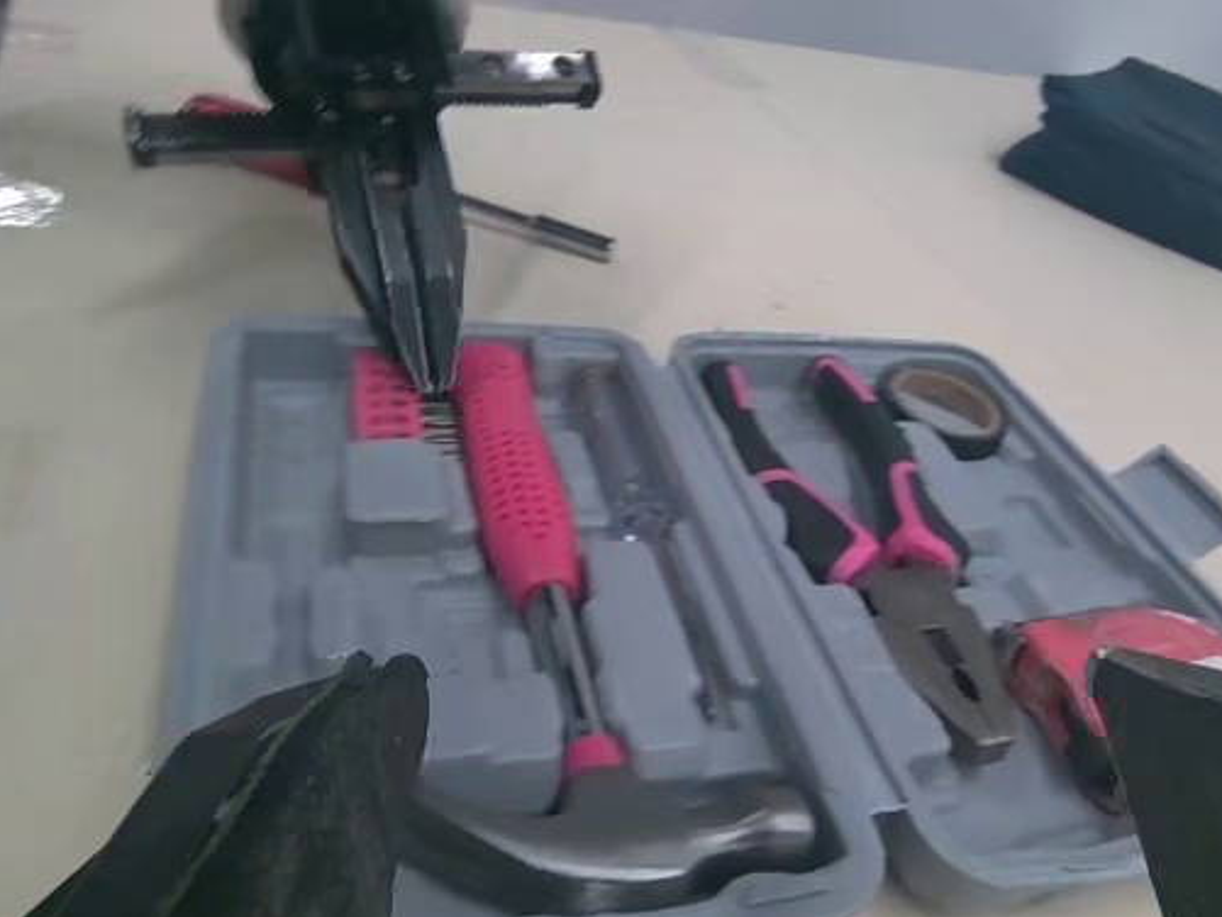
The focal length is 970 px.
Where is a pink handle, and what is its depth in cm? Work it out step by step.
Pixel: (515, 481)
Opposite edges: (472, 482), (558, 463)
Size in the image = √((558 - 472)² + (482 - 463)²) = 88 px
Real size ≈ 2.2 cm
Distance = focal length × real size / size in the image = 970 × 2.2 / 88 = 24.2 cm
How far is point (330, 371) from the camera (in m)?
0.265
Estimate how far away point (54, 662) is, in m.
0.188
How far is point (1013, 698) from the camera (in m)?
0.228
